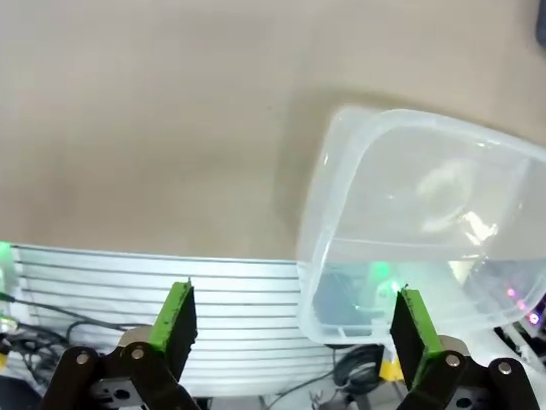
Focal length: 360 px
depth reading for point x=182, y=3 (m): 0.26
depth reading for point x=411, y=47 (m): 0.29
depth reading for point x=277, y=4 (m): 0.28
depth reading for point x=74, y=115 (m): 0.27
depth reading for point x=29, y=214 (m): 0.29
